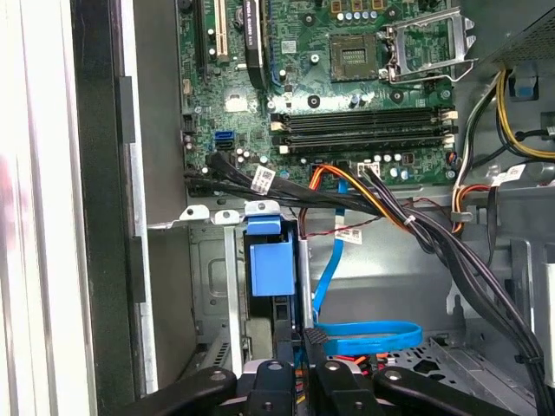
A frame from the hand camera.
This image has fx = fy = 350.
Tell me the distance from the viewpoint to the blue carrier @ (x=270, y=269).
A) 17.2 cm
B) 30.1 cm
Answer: A
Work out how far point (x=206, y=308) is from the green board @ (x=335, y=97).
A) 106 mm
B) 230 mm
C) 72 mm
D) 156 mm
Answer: B
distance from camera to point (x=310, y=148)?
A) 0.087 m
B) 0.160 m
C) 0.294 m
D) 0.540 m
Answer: C
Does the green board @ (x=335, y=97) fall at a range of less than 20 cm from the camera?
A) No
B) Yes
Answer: A
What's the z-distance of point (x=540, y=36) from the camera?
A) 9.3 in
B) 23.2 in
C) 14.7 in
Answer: A
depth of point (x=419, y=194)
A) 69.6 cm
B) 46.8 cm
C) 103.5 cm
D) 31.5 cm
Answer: D
